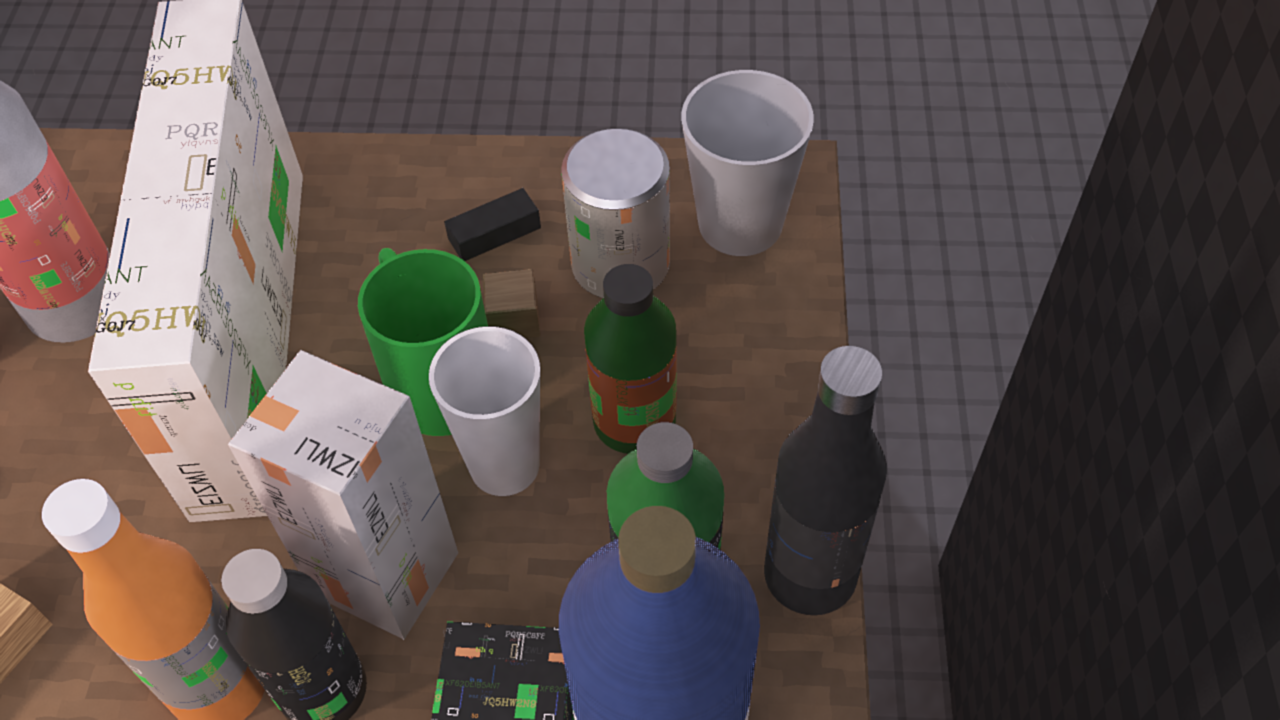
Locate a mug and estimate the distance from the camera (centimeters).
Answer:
(418, 314), 90.0 centimeters

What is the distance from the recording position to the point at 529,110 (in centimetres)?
218.8

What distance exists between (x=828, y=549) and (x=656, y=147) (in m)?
0.31

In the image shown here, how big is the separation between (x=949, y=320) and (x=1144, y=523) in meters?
1.01

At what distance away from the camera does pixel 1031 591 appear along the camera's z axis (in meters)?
1.23

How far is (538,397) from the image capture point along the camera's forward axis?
0.80 meters

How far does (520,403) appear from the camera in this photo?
2.536 ft

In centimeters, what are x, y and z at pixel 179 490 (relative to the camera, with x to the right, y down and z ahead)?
(-29.3, 8.3, 82.5)

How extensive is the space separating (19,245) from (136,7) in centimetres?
168.0

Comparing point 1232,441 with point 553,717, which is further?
point 1232,441

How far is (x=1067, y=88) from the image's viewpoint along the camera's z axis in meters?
2.19

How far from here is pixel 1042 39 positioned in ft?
7.41

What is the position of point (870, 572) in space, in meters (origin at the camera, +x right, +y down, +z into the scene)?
(0.302, 0.278, 1.698)

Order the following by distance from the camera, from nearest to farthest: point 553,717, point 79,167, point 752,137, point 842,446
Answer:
point 842,446 → point 553,717 → point 752,137 → point 79,167

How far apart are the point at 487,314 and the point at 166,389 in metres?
0.24

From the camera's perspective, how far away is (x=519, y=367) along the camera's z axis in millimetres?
822

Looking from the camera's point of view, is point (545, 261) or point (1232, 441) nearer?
point (1232, 441)

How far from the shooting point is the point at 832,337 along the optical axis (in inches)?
36.78
